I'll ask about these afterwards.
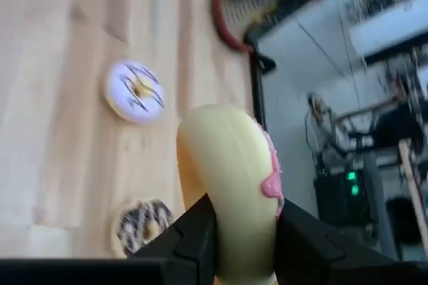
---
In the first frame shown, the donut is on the left.
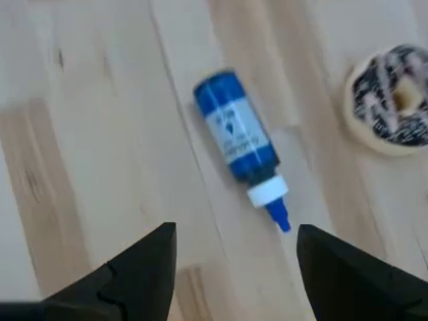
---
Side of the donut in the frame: right.
